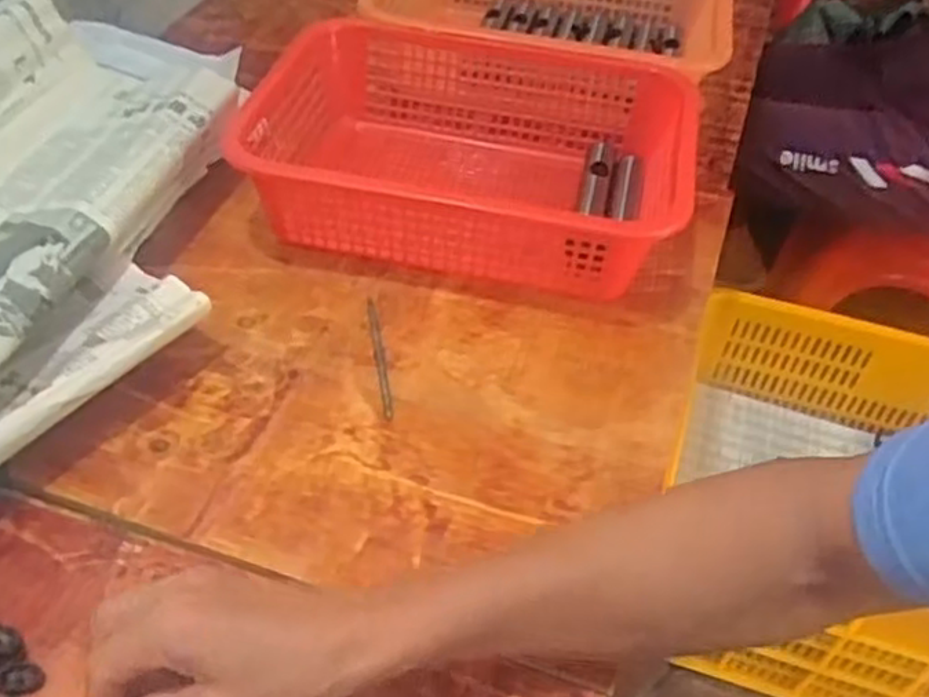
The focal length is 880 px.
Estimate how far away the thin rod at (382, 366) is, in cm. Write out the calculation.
Edges: (371, 297), (390, 420)
Real size ≈ 8.6 cm
Apparent size = sqrt((390 - 371)^2 + (420 - 297)^2) = 124 px
Depth = focal length * real size / apparent size = 880 * 8.6 / 124 = 61.0 cm
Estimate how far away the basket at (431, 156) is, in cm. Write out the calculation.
Edges: (229, 121), (694, 191)
Real size ≈ 37.6 cm
Apparent size = sqrt((694 - 229)^2 + (191 - 121)^2) = 470 px
Depth = focal length * real size / apparent size = 880 * 37.6 / 470 = 70.4 cm
